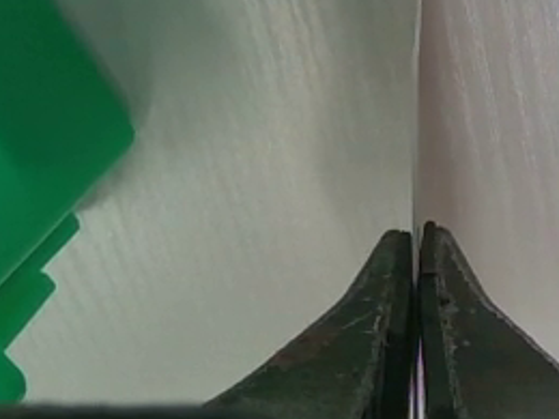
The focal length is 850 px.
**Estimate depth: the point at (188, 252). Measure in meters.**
0.186

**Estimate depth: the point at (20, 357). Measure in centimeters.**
20.7

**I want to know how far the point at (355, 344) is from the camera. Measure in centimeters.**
9.5

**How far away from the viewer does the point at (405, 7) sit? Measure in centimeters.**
15.3

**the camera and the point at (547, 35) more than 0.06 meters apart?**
yes

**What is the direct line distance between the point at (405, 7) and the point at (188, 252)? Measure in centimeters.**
7.0

